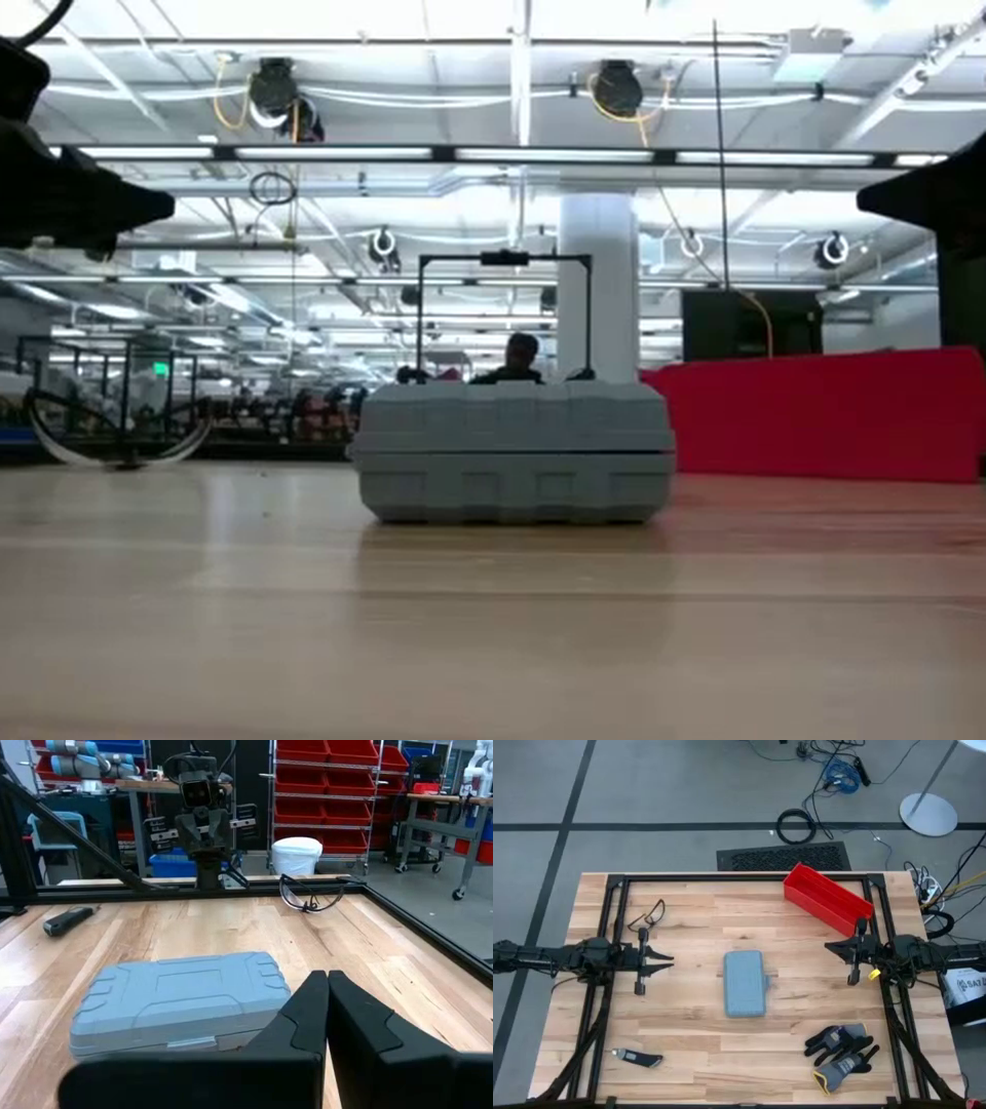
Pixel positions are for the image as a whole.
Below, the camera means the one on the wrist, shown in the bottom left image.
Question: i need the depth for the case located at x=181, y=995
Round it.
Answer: 0.33 m or so.

